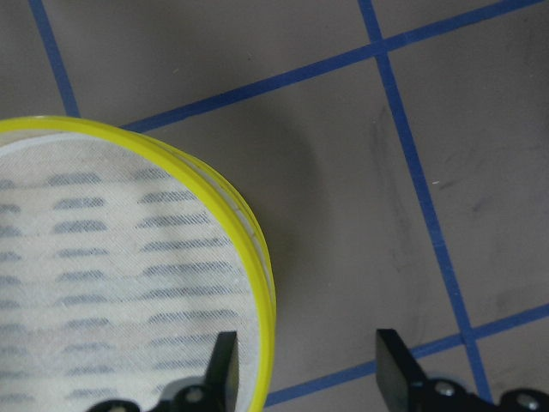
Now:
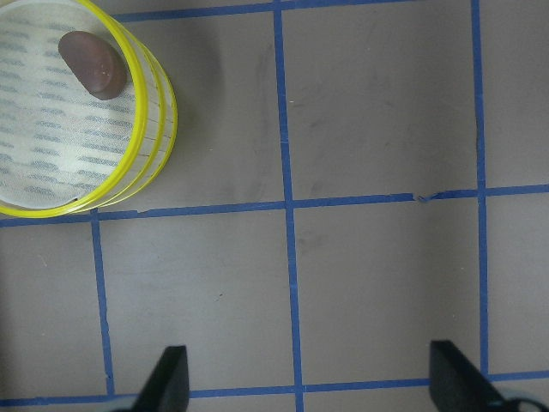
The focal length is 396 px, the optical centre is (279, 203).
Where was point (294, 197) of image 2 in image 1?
[473, 323]
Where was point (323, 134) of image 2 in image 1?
[495, 218]
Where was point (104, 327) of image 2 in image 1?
out of view
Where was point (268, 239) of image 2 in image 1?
hidden
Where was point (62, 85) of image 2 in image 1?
[95, 275]
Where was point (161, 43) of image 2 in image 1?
[218, 145]
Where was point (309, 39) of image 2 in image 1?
[438, 83]
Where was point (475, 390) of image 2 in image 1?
on the gripper
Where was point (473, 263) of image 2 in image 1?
out of view
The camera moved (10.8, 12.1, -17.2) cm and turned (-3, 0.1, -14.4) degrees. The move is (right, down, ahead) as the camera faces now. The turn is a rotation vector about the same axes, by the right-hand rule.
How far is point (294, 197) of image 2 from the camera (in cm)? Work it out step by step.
Same point in image 1: (473, 323)
Lens distortion: small
Corrected for the turn = (473, 323) rotated by (3, -0.1, 14.4) degrees = (436, 344)
Shift in y = 344 - 197 = 147 px
Pixels from centre = 344 - 203 = 141 px
Depth = (focal length * move down - pixels from centre * move ahead) / shift = (396 * 12.1 - 141 * (-17.2)) / 147 = (4791.6 - (-2425.2)) / 147 = 7216.8 / 147 = 49.1 cm
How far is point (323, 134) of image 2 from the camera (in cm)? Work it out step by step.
Same point in image 1: (495, 218)
Lens distortion: small
Corrected for the turn = (495, 218) rotated by (3, -0.1, 14.4) degrees = (485, 250)
Shift in x = 485 - 323 = 162 px
Pixels from centre = 485 - 279 = 206 px
Depth = (focal length * move right - pixels from centre * move ahead) / shift = (396 * 10.8 - 206 * (-17.2)) / 162 = (4276.8 - (-3543.2)) / 162 = 7820 / 162 = 48.3 cm
